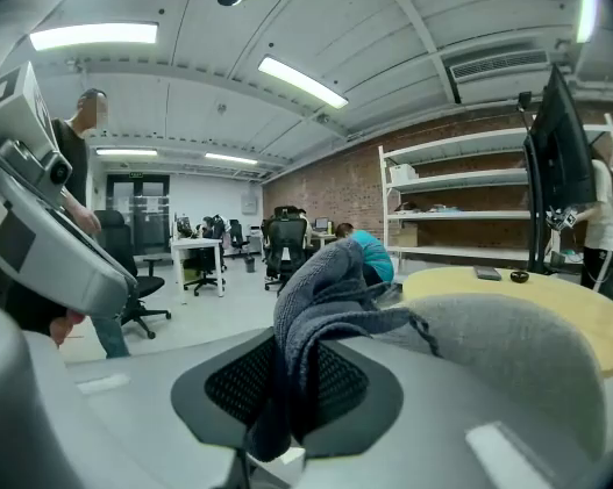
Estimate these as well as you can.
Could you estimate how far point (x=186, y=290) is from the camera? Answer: 2.23 meters
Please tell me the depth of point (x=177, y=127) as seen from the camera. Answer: 2.42 meters
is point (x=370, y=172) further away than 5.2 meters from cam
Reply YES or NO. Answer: NO
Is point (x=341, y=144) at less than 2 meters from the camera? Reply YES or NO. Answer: NO
